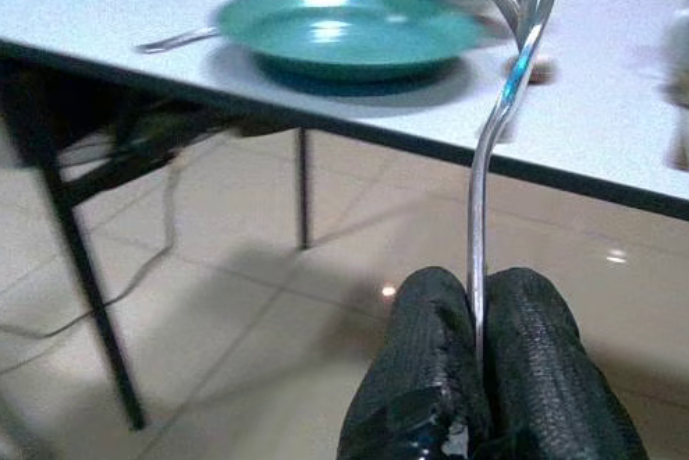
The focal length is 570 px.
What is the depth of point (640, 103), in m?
0.487
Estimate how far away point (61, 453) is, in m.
0.918
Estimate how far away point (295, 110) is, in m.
0.403
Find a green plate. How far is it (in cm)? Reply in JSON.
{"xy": [325, 34], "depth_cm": 52.8}
